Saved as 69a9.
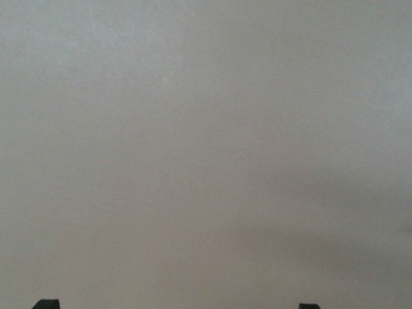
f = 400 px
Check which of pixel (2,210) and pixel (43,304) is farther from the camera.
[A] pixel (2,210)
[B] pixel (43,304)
[A] pixel (2,210)
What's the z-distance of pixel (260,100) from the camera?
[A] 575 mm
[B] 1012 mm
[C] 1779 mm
[A] 575 mm
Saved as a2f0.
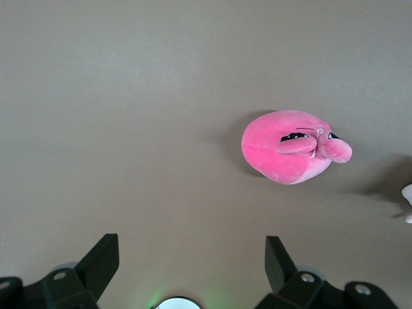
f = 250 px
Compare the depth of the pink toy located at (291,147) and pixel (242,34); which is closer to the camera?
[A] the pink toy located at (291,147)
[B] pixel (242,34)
[A] the pink toy located at (291,147)
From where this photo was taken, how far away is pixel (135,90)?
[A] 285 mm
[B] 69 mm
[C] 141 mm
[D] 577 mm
[D] 577 mm
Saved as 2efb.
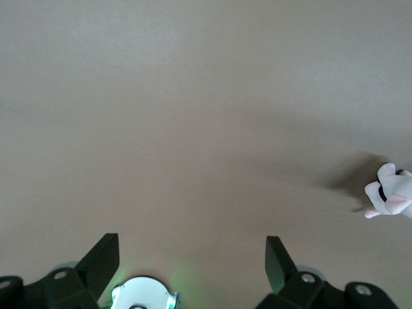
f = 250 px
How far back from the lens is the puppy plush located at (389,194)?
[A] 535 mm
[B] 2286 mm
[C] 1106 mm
[A] 535 mm
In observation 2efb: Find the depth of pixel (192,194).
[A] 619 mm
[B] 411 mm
[A] 619 mm
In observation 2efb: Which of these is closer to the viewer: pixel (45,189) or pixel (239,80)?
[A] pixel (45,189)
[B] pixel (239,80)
[B] pixel (239,80)
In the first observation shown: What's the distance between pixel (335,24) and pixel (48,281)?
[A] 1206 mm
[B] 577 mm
[B] 577 mm
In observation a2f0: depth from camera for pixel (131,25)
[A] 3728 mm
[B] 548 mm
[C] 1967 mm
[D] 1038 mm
[B] 548 mm
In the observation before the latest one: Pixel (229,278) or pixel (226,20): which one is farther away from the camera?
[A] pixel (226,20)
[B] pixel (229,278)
[B] pixel (229,278)
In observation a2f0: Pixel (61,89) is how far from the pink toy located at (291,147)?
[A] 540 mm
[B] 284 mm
[A] 540 mm
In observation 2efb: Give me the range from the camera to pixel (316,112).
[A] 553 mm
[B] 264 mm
[A] 553 mm
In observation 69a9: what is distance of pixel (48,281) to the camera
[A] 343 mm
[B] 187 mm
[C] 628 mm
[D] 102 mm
[C] 628 mm
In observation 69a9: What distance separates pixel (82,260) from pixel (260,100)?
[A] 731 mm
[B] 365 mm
[B] 365 mm
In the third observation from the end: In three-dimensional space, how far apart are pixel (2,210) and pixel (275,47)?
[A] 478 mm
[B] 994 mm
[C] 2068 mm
[A] 478 mm
